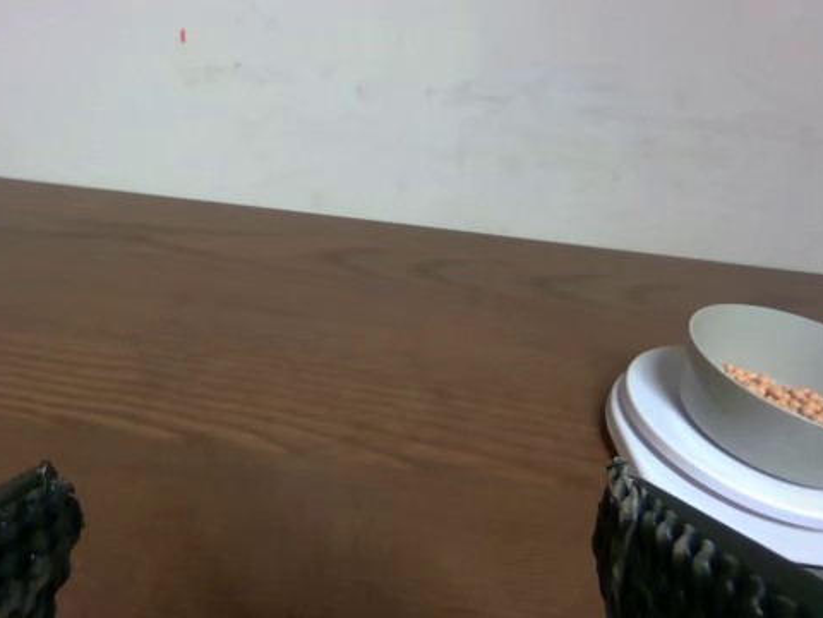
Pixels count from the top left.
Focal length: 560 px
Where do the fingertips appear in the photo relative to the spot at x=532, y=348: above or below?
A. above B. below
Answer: B
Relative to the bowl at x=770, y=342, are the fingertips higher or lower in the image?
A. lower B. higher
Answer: A
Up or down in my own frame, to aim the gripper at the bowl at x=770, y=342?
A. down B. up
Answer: A
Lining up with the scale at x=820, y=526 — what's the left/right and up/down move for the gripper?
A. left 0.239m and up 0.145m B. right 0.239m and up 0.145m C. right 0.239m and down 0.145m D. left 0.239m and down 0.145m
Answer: C
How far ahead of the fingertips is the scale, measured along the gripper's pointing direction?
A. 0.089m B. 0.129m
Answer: B
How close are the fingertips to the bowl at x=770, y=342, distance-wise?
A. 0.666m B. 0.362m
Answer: B
